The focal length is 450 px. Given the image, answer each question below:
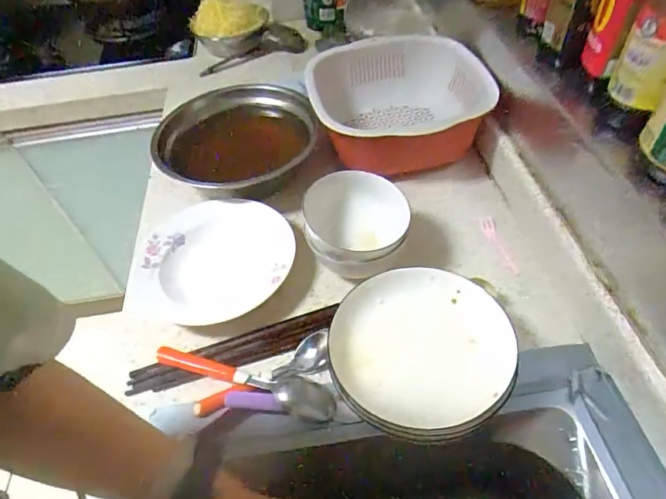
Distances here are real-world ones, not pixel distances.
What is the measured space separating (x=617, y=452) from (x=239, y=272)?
43.9 centimetres

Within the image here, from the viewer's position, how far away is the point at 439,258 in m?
0.582

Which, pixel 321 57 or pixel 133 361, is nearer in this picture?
pixel 133 361

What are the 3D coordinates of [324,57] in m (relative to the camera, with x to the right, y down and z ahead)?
(-0.013, -0.313, 0.732)

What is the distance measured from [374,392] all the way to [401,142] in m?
0.339

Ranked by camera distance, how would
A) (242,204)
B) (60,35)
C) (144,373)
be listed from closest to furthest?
1. (144,373)
2. (242,204)
3. (60,35)

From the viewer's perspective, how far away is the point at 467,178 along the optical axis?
670 millimetres

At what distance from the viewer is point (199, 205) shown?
2.044 feet

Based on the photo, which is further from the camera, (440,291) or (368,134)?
(368,134)

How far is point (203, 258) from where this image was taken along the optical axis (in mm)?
586

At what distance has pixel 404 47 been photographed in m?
0.752

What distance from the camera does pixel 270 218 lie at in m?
0.591

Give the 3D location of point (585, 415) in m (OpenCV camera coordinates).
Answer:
(0.241, 0.159, 0.429)

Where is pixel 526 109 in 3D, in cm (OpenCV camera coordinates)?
(26.1, -18.9, 60.6)

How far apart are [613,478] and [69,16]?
1.318 metres

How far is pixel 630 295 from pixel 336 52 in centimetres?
54.6

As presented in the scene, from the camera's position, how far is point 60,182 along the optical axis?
1.103 metres

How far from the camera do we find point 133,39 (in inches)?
41.51

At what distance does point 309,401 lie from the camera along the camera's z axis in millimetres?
459

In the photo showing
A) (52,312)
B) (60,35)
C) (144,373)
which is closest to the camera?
(52,312)

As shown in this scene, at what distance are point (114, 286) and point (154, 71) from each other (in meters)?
0.634

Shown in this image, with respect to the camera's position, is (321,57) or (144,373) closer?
(144,373)

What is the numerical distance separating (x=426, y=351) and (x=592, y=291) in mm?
184
